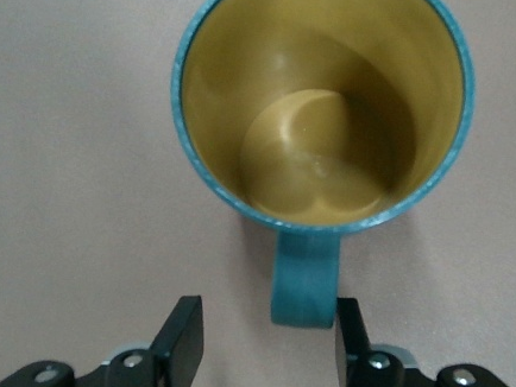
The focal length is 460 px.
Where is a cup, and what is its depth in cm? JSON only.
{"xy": [322, 82], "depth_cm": 19.5}
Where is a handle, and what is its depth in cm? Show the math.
Position in the image: (307, 261)
Endpoints: (273, 278), (336, 282)
Size in pixels = sqrt((336 - 273)^2 + (282 - 278)^2) = 63 px
Real size: about 1.9 cm
Distance from the camera = focal length * real size / size in pixels = 460 * 1.9 / 63 = 13.9 cm
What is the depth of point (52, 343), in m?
0.201
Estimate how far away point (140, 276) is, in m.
0.207
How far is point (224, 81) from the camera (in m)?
0.149
